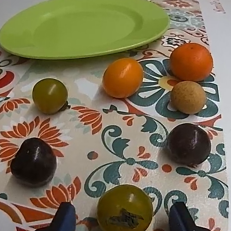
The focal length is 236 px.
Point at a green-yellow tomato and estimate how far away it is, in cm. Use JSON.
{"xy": [125, 211], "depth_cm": 10.9}
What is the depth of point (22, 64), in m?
0.233
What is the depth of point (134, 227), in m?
0.109
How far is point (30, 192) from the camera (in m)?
0.139
